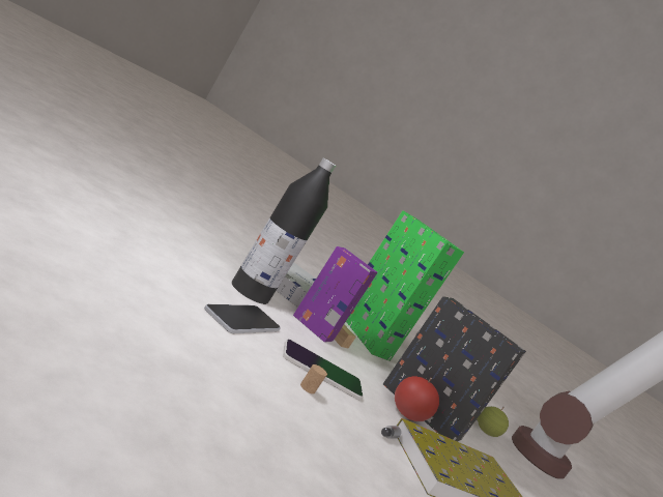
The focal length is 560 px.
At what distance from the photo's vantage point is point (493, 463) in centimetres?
97.4

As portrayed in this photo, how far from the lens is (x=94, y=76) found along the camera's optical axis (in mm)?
2651

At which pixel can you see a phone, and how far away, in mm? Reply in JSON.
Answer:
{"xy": [241, 318], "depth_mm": 968}

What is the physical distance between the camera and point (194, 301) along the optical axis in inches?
36.93

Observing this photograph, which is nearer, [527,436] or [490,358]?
[490,358]

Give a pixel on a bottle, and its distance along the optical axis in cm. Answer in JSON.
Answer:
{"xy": [284, 235], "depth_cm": 107.6}

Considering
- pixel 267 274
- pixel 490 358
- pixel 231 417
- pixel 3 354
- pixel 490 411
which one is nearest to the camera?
pixel 3 354

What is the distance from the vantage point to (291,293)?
1234 millimetres

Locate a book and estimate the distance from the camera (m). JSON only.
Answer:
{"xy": [452, 465], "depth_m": 0.866}

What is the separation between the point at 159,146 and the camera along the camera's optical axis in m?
1.99

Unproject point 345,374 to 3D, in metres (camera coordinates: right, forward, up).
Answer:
(0.025, 1.009, -0.228)

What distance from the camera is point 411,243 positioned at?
1260 mm

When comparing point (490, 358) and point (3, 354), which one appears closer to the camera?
point (3, 354)

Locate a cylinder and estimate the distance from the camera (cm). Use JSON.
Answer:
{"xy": [313, 379], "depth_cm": 86.9}

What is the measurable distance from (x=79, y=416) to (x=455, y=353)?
27.02 inches

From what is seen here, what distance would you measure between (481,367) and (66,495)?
73.9 centimetres

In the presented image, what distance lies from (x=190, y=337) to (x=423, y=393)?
1.387 feet

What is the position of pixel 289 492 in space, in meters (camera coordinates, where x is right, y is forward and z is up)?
(-0.047, 0.619, -0.272)

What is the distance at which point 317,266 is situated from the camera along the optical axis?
66.83 inches

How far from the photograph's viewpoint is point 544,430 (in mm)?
1183

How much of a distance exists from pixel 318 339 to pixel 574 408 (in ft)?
1.81
